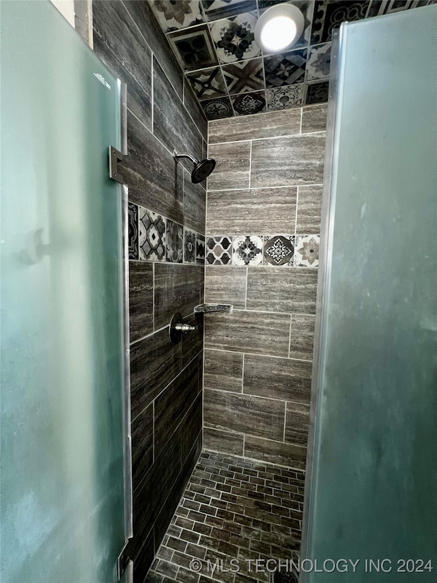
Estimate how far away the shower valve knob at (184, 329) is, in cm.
98.7
